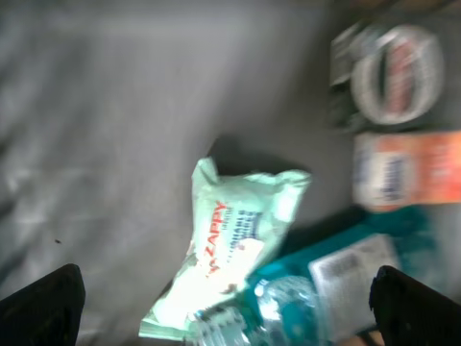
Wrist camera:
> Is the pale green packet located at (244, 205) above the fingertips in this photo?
Yes.
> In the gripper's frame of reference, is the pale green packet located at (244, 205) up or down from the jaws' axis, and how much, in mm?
You'd move 30 millimeters down.
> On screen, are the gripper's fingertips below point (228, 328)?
No.
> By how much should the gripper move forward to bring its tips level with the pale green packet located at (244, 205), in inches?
3.7 inches or so.
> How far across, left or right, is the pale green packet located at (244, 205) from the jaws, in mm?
My estimate is 11 millimeters right.
